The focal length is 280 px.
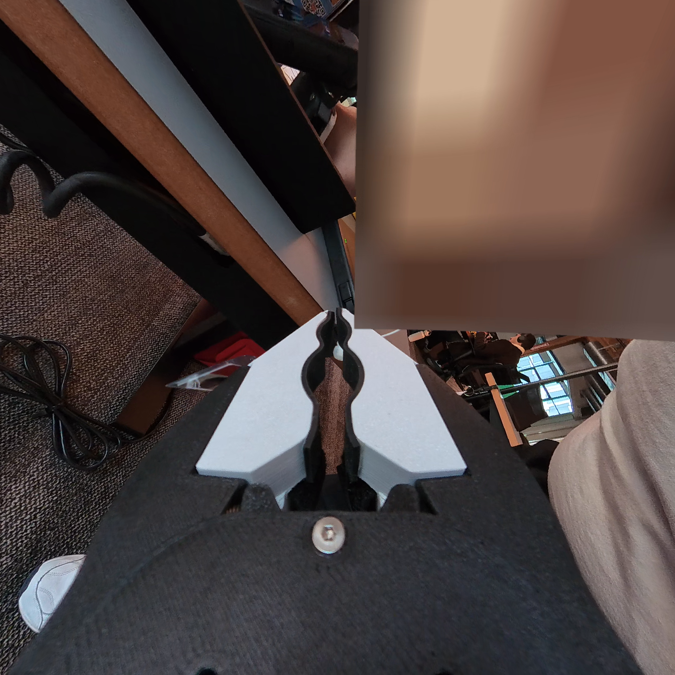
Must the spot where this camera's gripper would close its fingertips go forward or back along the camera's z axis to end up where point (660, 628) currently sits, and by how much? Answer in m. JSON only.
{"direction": "forward", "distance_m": 0.040}

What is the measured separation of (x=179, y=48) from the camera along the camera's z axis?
183mm

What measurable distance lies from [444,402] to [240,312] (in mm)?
283

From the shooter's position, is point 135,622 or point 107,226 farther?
point 107,226

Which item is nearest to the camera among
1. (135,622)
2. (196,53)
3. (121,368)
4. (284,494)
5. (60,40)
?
(135,622)

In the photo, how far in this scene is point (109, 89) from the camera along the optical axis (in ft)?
0.504

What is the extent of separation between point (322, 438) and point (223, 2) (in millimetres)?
1392

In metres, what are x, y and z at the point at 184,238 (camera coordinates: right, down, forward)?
(-0.145, -0.094, 0.268)

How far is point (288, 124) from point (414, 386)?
0.678 feet

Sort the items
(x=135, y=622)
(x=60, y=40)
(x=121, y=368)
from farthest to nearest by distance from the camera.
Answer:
(x=121, y=368)
(x=60, y=40)
(x=135, y=622)

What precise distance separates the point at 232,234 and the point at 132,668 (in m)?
0.214

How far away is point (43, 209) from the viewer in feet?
0.720

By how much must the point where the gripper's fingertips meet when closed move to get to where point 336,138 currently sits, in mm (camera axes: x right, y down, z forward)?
(0, -188, 135)

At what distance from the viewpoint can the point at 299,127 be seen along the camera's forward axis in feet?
0.647

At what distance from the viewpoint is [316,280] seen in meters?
0.262

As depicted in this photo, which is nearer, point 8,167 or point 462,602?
point 462,602

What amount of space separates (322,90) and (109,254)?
882 mm

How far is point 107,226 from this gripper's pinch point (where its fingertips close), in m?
1.021

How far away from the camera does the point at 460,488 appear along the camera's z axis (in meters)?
0.061

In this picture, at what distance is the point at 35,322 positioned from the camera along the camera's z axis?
63.2cm

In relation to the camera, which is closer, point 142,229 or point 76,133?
point 76,133

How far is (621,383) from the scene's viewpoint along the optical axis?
237 millimetres

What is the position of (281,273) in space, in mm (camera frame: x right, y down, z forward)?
(-45, -51, 228)

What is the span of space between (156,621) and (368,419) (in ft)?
0.174

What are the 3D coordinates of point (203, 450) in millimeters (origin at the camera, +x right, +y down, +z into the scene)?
(-33, 27, 69)

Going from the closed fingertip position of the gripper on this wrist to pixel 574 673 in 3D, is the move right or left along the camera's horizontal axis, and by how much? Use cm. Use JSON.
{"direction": "right", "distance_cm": 3.1}

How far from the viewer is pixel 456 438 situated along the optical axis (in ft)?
0.234
